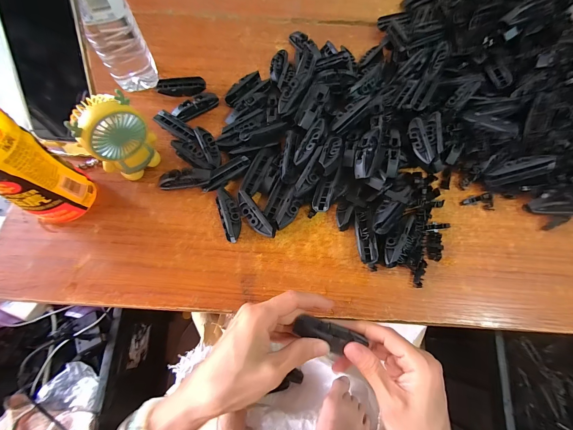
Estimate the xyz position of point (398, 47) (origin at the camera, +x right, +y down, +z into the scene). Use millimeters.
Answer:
(184, -275, 432)

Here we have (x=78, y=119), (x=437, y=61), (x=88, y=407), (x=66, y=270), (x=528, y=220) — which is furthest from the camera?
(x=88, y=407)

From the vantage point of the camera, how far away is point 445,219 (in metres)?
0.342

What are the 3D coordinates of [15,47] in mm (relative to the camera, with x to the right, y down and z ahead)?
(-298, -184, 289)

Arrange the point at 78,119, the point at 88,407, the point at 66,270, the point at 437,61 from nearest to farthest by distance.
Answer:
the point at 78,119, the point at 66,270, the point at 437,61, the point at 88,407

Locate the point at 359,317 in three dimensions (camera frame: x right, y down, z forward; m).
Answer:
(0.082, 0.115, 0.295)

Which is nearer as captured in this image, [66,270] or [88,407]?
[66,270]

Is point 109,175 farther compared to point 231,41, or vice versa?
point 231,41

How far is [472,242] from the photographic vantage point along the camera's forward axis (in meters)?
0.330

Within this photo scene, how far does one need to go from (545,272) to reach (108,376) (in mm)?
744

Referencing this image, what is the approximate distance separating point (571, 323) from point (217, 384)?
385 millimetres

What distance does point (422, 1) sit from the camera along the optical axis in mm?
482

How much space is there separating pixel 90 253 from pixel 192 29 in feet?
1.381

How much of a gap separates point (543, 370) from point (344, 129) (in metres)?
0.727

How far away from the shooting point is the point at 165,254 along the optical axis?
1.033 feet

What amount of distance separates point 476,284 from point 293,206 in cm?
23.5

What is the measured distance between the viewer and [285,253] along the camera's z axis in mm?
320

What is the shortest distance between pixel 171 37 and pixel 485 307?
0.622 m

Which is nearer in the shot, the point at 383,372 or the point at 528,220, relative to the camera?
the point at 383,372

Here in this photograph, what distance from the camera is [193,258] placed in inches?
12.39

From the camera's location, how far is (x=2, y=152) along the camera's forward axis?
0.227 meters

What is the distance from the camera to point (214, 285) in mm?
302

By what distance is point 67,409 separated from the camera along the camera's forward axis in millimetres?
502
